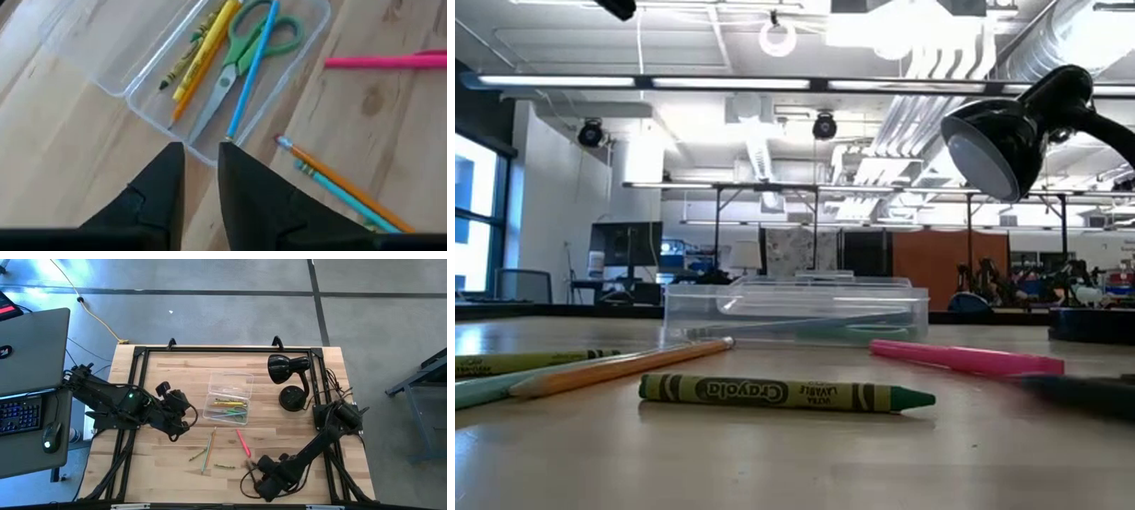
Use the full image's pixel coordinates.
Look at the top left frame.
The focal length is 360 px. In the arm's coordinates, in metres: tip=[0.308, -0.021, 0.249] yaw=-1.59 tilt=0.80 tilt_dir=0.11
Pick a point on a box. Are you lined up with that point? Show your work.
Box: pixel (150, 32)
Spot straight below the gripper: (221, 232)
Error right in the image ≈ -0.071 m
Error up in the image ≈ 0.229 m
Image right, in the arm's axes = (cos(yaw), sin(yaw)) = (cos(-1.59), sin(-1.59)) = (-0.019, -1.000)
Image up, in the arm's axes = (-sin(yaw), cos(yaw)) = (1.000, -0.019)
Move = error right · image right + error up · image up = -0.071 · (-0.019, -1.000) + 0.229 · (1.000, -0.019) = (0.230, 0.067) m
Goal = tip + move = (0.308, -0.021) + (0.230, 0.067) = (0.538, 0.046) m
Length of the move = √(0.230² + 0.067²) = 0.240 m
Lined up (within 0.02 m)? 0.240 ≥ 0.02, so no
